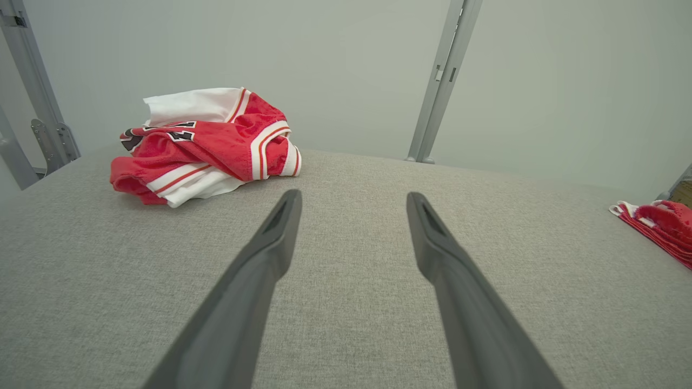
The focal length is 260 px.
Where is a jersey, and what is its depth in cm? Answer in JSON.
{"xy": [211, 146], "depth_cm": 26.2}
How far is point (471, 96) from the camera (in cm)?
67.4
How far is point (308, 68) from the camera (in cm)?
57.5
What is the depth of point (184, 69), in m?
0.539
